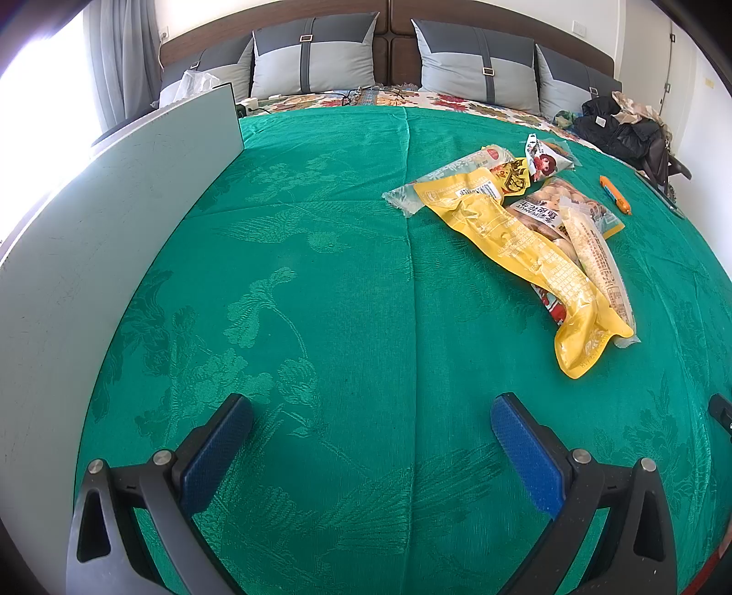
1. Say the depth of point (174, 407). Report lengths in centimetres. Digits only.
11.1
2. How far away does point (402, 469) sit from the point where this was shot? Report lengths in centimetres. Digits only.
9.8
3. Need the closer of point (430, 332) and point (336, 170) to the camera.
point (430, 332)
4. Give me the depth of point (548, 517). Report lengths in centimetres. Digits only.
7.8
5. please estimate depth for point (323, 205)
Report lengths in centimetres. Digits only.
20.4
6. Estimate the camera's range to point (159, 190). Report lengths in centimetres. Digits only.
16.8
